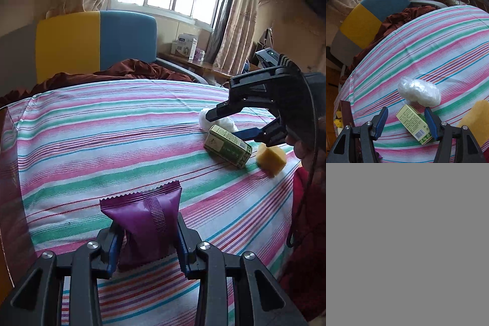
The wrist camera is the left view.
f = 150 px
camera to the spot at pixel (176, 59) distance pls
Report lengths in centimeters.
96.0 centimeters
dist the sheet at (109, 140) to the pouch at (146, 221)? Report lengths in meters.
0.139 meters
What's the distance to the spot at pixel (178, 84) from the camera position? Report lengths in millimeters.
453 millimeters
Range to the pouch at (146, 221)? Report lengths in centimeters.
9.2 centimeters
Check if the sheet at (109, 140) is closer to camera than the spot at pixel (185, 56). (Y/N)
Y
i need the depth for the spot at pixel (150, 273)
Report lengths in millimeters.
97 millimeters
